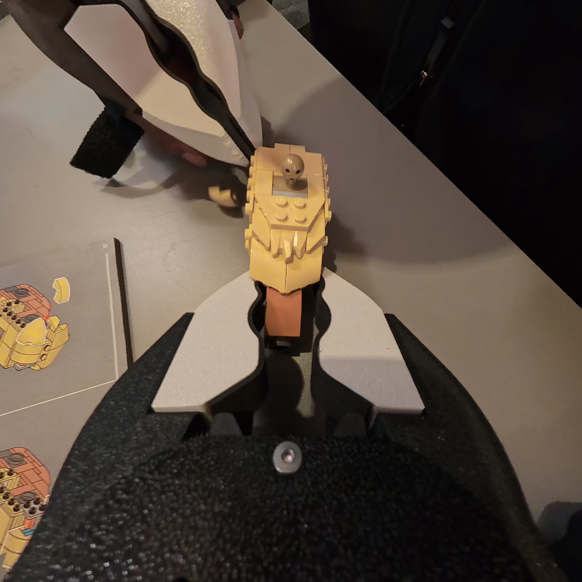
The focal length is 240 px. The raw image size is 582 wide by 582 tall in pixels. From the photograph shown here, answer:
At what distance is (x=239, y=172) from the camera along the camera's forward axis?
18.5 cm

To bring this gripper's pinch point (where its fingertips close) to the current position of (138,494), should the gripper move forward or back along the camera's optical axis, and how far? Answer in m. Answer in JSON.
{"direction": "back", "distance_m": 0.099}

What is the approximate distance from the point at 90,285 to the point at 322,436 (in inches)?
6.67

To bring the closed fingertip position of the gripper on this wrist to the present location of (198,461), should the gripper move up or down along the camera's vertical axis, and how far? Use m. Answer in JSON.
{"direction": "down", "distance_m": 0.044}

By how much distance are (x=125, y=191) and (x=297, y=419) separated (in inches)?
7.80

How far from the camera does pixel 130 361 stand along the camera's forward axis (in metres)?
0.144

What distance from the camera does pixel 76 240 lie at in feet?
0.555

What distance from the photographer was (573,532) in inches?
4.61

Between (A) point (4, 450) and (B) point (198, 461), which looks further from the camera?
(A) point (4, 450)

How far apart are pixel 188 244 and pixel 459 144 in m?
0.203

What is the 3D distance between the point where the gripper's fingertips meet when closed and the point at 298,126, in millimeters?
134

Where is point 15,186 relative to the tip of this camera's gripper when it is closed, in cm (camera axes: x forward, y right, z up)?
(4.0, -20.6, 6.8)

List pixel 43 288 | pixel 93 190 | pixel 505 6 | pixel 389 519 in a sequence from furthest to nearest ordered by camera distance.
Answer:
pixel 93 190 > pixel 43 288 > pixel 505 6 > pixel 389 519

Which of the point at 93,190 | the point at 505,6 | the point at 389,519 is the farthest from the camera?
the point at 93,190

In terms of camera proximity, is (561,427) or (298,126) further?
(298,126)

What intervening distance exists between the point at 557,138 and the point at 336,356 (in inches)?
6.88

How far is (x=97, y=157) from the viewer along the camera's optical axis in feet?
0.530

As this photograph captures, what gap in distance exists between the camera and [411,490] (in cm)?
4.5

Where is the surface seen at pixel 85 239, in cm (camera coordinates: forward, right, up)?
(17.0, -14.3, 3.6)

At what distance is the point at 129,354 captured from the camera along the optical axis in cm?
14.5

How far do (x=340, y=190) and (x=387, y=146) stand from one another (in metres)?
0.056

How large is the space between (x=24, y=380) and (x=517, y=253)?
312 mm

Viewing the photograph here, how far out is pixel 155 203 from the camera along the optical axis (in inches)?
7.00

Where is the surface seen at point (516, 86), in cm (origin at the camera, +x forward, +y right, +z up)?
(13.5, 12.5, 11.3)

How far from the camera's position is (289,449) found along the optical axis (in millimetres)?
51

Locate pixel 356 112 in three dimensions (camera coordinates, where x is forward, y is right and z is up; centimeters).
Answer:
(20.1, 5.4, 14.7)
